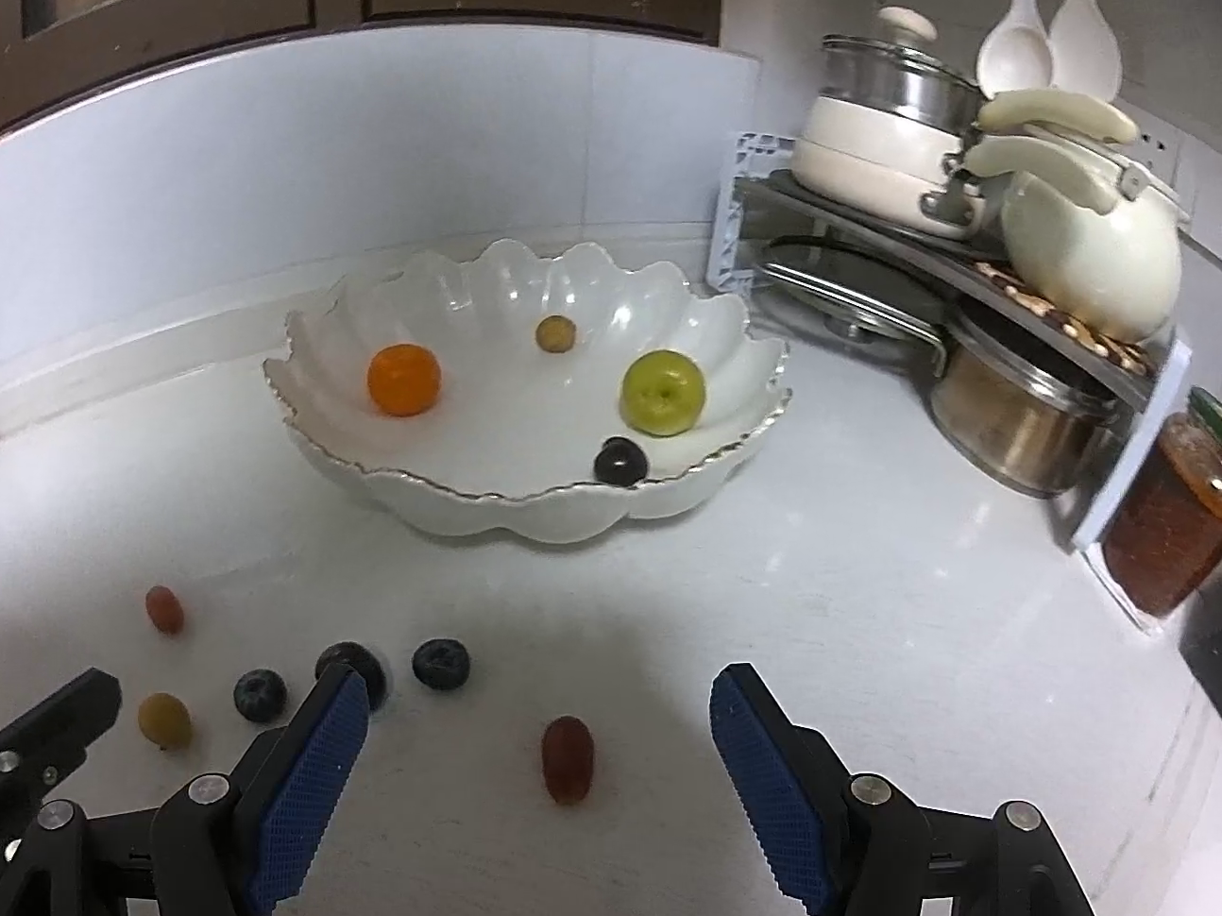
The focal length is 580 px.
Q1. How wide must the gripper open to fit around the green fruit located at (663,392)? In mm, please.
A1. 49 millimeters

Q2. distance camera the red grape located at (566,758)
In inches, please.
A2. 7.3 inches

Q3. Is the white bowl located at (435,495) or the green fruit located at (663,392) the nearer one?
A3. the white bowl

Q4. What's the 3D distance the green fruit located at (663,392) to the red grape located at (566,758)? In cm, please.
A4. 19.8 centimeters

